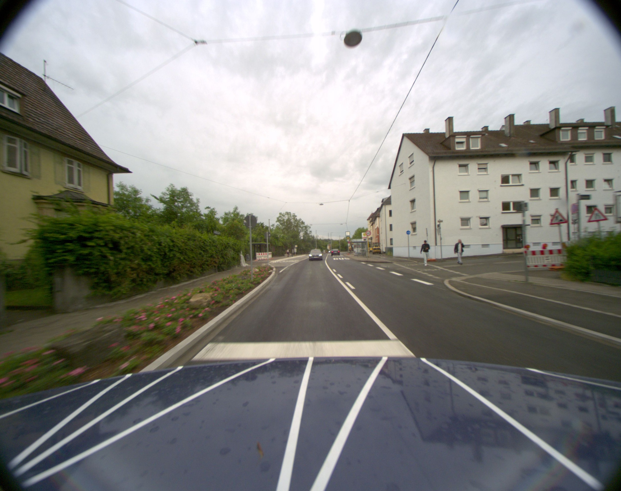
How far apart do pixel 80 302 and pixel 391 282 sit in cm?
1063

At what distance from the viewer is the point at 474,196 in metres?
21.2

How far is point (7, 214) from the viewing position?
972 cm

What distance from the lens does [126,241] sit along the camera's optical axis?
7.05 m

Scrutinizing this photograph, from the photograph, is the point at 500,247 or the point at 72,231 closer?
the point at 72,231

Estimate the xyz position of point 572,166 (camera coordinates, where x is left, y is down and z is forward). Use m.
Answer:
(-26.51, -8.29, 22.20)

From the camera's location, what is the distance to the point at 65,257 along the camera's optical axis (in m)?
6.07

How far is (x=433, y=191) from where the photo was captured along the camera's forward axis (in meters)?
21.1

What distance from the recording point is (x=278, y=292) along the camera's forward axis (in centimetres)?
841

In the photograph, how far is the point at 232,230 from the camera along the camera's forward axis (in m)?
18.1

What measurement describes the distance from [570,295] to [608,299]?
63 centimetres

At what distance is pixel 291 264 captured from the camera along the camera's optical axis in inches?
900

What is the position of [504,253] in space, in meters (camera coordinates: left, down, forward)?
(-18.00, 0.52, 20.33)

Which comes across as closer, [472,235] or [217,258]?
[217,258]

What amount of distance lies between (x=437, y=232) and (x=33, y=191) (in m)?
27.9

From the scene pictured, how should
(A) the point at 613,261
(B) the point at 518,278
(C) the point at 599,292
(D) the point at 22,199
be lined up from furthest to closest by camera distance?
(D) the point at 22,199
(B) the point at 518,278
(A) the point at 613,261
(C) the point at 599,292

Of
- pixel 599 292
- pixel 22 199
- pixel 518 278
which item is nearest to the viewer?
pixel 599 292

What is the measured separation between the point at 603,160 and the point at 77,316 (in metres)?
43.1

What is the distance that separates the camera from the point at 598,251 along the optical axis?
765 centimetres

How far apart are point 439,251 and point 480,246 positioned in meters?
3.93

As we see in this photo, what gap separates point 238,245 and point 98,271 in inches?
435

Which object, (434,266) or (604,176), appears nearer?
(434,266)

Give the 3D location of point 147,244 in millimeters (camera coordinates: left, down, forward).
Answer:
(6079, -122, 8086)
